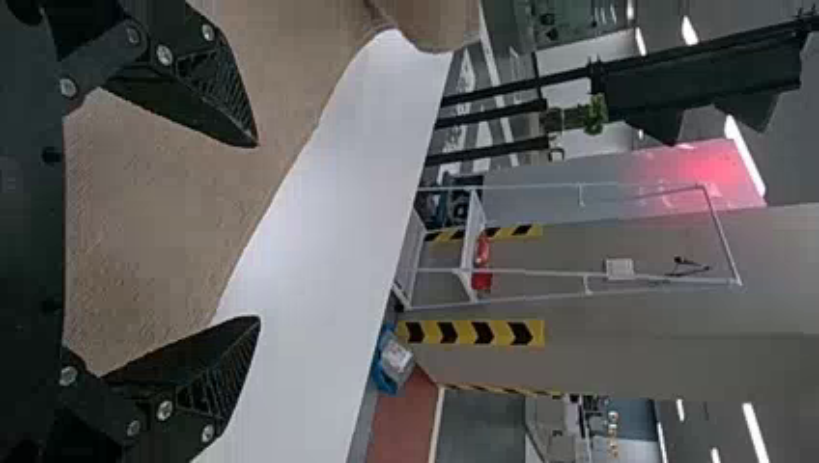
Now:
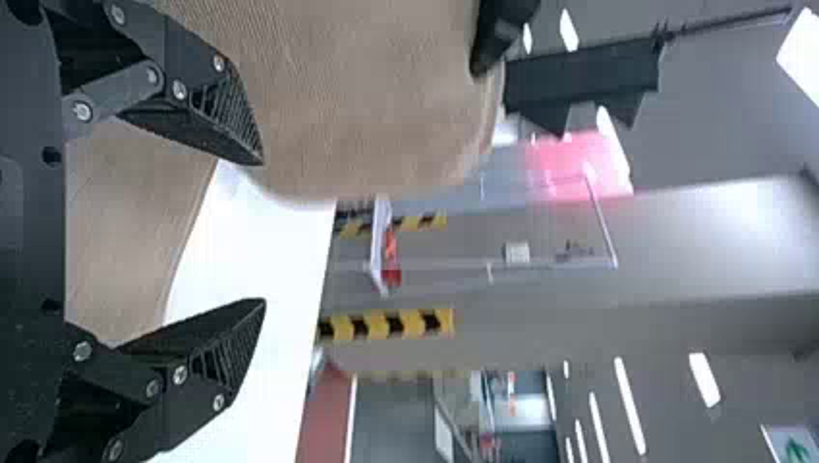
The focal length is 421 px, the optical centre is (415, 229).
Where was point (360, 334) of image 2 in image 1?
[448, 341]
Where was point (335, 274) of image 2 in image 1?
[425, 278]
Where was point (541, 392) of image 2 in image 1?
[651, 440]
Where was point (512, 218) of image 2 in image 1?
[615, 231]
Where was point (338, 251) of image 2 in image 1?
[430, 255]
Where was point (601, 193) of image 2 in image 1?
[725, 206]
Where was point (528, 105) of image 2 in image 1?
[630, 112]
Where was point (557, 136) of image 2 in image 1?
[668, 144]
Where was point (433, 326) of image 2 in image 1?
[524, 339]
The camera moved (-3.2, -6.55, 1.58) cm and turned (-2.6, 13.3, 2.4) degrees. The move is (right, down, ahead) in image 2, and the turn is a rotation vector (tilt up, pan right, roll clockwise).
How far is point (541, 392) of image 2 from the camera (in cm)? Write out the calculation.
Match in image 1: (651, 440)
Lens distortion: small
With the camera's turn undone = (651, 440) rotated by (2.6, -13.3, -2.4) degrees = (539, 391)
Disparity in x = 539 - 541 = -2 px, too small to triangulate
Depth by eye ≈ 1311.2 cm
